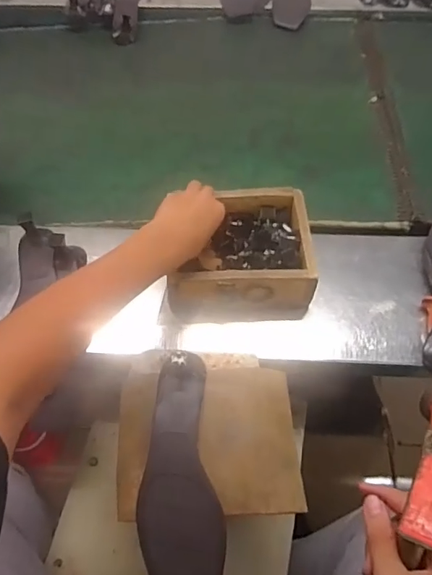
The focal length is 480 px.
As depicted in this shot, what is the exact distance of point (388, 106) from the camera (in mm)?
865

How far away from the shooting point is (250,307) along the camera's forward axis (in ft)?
1.983

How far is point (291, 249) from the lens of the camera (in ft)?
2.009

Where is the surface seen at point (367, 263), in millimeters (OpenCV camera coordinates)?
(203, -31, 665)

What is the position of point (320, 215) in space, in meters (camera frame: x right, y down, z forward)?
(0.156, -0.108, 0.743)

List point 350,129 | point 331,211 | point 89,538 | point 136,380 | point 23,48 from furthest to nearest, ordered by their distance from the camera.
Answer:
point 23,48
point 350,129
point 331,211
point 89,538
point 136,380

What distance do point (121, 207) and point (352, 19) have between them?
63.7 centimetres

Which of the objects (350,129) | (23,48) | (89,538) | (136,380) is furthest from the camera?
(23,48)

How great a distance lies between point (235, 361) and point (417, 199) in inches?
16.27

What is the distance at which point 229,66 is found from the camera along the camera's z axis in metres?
0.929

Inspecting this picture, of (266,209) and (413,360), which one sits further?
(266,209)

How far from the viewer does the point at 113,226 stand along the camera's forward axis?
2.377ft

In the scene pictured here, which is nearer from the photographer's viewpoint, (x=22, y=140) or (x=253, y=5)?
(x=22, y=140)

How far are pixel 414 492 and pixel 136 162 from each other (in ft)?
2.173

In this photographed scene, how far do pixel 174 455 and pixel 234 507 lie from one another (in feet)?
0.253

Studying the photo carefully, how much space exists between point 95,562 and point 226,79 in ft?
2.653

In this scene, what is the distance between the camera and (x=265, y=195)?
2.149 ft

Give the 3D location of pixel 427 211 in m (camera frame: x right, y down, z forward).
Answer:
(0.312, -0.111, 0.738)

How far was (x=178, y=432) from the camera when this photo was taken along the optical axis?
18.90 inches

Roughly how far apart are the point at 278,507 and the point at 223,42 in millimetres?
863

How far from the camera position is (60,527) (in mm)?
580

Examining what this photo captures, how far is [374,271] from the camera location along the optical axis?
659 millimetres

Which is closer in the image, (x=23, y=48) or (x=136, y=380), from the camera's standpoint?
(x=136, y=380)
